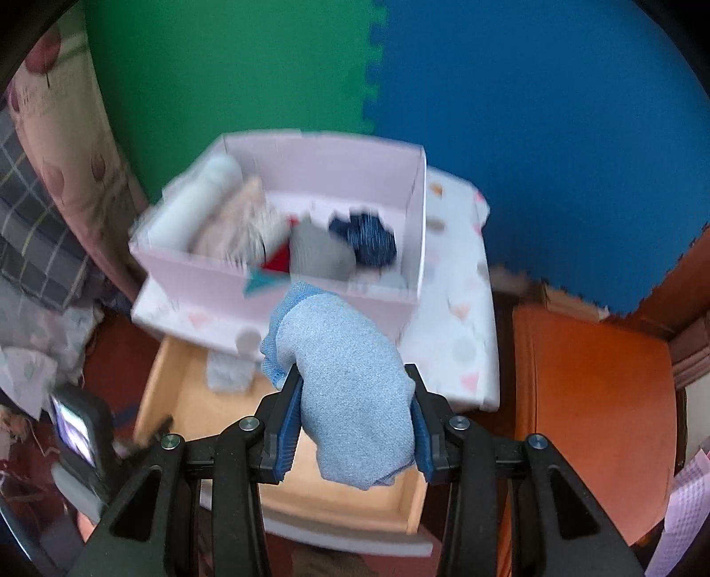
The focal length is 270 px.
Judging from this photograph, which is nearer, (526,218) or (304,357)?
(304,357)

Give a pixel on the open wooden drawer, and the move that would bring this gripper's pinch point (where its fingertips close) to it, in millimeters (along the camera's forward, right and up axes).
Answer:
[342,502], offset (167, -18, -232)

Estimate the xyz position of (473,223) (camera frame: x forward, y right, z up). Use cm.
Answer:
(36.4, 17.4, 11.5)

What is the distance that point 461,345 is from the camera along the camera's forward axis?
10.90 inches

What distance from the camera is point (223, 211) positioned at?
0.262 metres

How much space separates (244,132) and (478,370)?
21.51 inches

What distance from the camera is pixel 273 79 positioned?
1.065 feet

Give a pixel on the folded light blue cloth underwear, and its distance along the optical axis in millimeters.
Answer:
(346, 391), 86 millimeters

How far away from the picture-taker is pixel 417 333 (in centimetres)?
28.0

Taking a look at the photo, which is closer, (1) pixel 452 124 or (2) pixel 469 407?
(2) pixel 469 407

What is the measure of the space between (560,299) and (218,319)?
0.757 metres

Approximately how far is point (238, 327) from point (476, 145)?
1.452ft

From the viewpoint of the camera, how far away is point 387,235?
27.5 centimetres

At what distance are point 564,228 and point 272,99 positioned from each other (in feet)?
2.026

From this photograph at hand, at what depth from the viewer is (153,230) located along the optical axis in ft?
0.657

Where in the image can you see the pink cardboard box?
(280, 289)

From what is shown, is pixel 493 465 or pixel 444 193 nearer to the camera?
pixel 493 465

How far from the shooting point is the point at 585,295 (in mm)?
569

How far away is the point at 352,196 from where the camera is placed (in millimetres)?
359

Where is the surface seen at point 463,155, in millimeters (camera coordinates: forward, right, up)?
(391, 185, 248)
